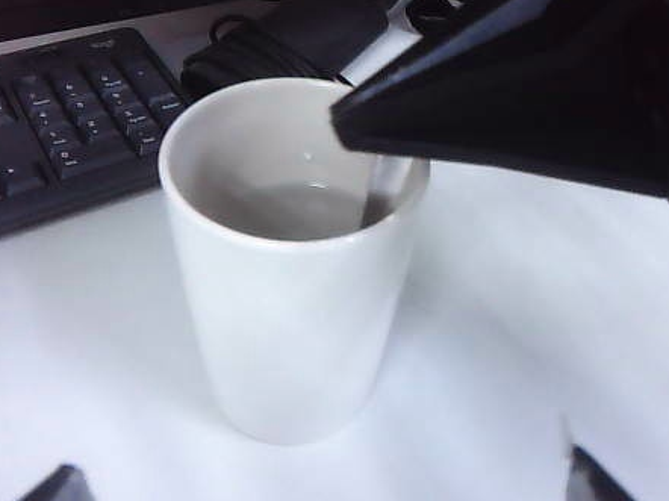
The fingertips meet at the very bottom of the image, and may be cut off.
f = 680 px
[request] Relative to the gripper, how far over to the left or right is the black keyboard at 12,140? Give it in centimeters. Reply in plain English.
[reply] To be in line with the black keyboard at 12,140, the fingertips should slide 17.6cm to the left.
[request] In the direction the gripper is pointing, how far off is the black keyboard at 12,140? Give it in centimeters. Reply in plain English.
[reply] The gripper's remaining advance to be level with the black keyboard at 12,140 is 24.2cm.
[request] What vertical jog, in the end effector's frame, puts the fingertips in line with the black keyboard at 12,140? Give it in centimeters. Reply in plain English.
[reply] In the gripper frame, the vertical correction needed to align with the black keyboard at 12,140 is 5.6cm down.
